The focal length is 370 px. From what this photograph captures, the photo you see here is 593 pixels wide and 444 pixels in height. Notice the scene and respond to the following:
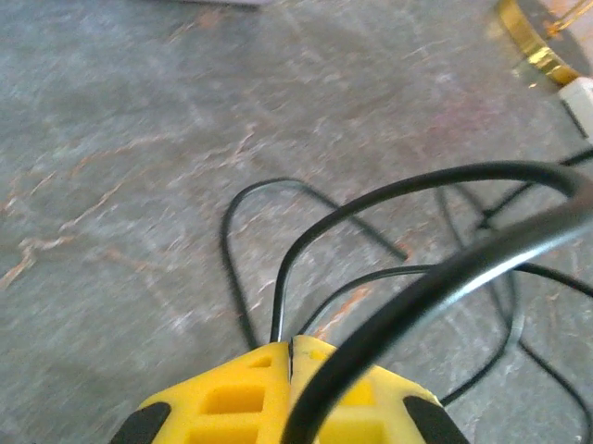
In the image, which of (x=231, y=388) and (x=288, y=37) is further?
(x=288, y=37)

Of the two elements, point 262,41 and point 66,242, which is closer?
point 66,242

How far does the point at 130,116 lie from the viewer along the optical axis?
0.498 feet

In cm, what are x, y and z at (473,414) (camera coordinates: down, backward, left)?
(9.1, -17.1, -8.6)

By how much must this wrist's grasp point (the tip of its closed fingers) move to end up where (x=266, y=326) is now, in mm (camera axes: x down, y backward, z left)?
(6, -48, 11)

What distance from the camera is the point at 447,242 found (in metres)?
0.216

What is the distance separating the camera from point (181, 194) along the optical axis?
0.148 meters

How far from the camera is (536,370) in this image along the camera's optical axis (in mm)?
206

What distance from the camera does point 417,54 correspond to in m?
0.303

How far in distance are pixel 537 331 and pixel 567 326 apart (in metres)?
0.036

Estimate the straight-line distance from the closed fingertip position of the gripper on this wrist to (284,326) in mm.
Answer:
52

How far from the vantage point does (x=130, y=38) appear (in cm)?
16.9

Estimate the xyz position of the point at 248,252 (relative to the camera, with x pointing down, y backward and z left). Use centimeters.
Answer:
(1.3, -15.1, 1.8)

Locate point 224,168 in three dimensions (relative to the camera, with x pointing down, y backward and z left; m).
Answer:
(-0.024, -0.163, 0.030)

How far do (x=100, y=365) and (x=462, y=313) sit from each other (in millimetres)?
175

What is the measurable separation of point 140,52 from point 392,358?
0.597 ft

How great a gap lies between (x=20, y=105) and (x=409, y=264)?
7.26 inches

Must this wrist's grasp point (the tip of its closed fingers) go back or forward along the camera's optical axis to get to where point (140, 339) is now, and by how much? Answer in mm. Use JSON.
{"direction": "forward", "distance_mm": 26}

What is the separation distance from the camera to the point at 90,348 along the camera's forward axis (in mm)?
112

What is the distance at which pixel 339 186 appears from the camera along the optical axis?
193 mm

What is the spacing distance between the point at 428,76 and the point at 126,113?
9.52 inches

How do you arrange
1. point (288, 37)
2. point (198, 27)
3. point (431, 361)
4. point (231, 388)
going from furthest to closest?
point (288, 37) → point (198, 27) → point (431, 361) → point (231, 388)

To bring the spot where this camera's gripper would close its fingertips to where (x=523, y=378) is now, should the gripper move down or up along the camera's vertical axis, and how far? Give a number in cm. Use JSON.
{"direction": "down", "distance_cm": 5.1}

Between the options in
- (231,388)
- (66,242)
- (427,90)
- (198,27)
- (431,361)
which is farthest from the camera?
(427,90)

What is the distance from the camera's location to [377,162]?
216 mm

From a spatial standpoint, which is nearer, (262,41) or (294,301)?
(294,301)

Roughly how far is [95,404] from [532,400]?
210mm
